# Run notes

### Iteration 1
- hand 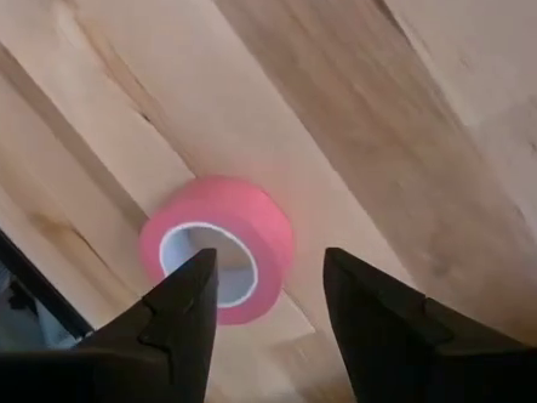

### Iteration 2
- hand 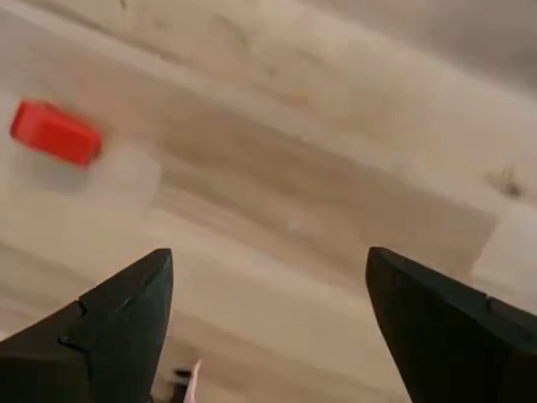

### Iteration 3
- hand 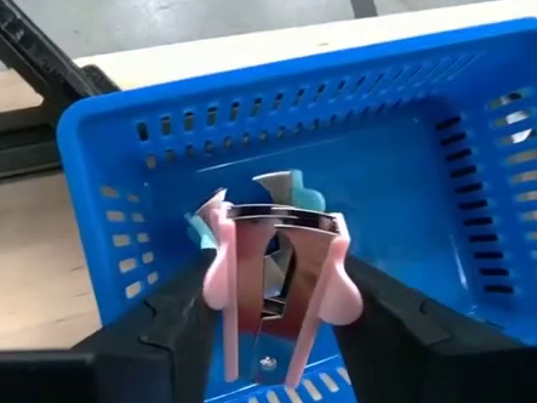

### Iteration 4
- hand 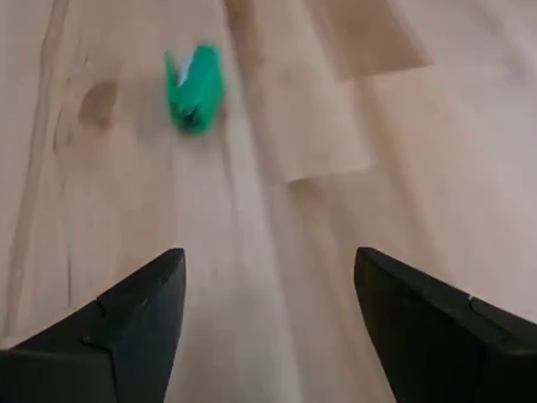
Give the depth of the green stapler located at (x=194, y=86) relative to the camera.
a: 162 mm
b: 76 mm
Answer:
a
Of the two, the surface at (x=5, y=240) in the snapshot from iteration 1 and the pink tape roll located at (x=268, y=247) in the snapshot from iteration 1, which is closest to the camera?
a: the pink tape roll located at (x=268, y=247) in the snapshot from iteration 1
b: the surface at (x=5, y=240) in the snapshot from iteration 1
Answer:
a
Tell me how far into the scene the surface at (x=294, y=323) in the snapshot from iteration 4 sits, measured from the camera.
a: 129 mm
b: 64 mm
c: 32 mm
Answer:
a
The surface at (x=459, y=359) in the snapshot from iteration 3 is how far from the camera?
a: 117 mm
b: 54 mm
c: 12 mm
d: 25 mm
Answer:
b
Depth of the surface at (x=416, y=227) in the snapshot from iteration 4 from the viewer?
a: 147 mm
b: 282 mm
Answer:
a
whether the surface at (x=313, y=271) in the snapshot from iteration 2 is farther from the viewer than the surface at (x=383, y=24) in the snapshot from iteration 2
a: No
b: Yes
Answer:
b
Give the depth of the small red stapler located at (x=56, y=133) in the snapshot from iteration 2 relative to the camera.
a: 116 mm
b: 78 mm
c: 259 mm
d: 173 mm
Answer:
d
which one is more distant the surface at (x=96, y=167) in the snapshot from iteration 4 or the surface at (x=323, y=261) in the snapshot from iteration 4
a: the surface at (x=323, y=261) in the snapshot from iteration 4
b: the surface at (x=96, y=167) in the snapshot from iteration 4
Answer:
b
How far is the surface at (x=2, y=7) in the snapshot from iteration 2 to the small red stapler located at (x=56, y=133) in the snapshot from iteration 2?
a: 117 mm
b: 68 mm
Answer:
b
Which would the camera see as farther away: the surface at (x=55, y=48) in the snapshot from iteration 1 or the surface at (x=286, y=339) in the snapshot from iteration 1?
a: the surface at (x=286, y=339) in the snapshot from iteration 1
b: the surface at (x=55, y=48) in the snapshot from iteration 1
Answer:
a
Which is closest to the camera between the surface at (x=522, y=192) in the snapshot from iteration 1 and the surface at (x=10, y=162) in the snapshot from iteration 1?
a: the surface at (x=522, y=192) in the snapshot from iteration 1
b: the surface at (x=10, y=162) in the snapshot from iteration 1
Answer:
a
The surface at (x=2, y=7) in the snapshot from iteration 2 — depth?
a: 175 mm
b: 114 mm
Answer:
a
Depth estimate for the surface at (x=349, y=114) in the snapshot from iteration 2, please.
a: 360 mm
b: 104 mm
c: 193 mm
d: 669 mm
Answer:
c
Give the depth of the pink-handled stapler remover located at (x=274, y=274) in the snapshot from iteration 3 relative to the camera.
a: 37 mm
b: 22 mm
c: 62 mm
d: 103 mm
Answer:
d
